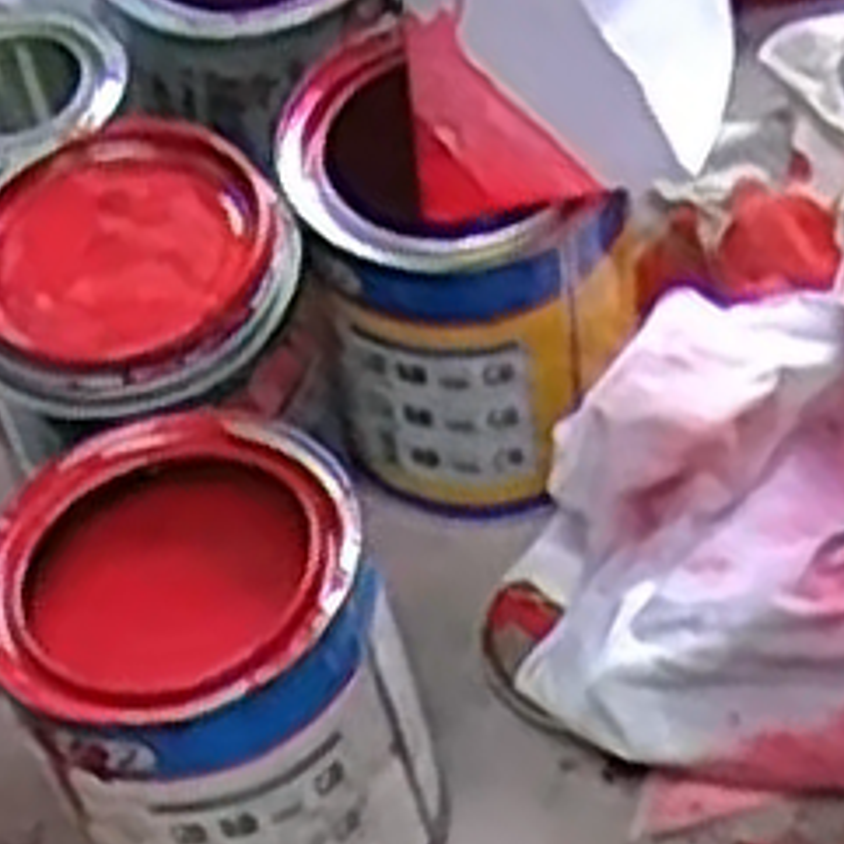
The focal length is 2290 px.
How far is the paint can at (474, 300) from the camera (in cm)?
72.3
